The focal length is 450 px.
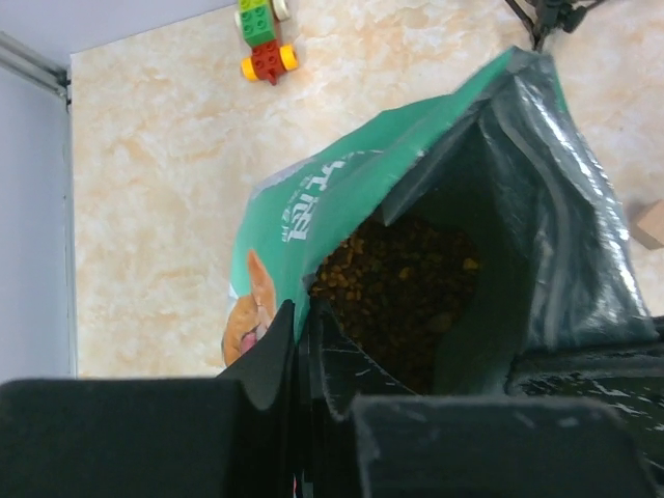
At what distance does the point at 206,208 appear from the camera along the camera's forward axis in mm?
527

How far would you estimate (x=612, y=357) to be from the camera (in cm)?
11.4

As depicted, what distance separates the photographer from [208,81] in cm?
54.4

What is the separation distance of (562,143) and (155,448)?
0.118 metres

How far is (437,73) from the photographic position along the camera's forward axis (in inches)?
18.86

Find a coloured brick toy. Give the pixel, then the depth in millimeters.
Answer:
(264, 39), 493 millimeters

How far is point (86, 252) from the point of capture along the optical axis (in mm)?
562

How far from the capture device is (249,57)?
505 millimetres

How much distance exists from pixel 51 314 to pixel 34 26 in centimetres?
37.4

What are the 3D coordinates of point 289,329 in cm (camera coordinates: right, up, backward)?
(-1.1, -2.0, -11.3)

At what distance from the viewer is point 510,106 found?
0.403ft

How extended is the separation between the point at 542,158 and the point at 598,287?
0.120 ft

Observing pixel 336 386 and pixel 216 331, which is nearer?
pixel 336 386

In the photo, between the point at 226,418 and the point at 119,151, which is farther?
the point at 119,151

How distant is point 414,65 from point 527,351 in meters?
0.421

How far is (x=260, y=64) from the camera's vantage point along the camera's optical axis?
0.497m

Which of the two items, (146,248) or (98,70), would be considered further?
(98,70)

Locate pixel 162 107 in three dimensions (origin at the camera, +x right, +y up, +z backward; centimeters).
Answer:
(-21.7, 18.0, -55.6)
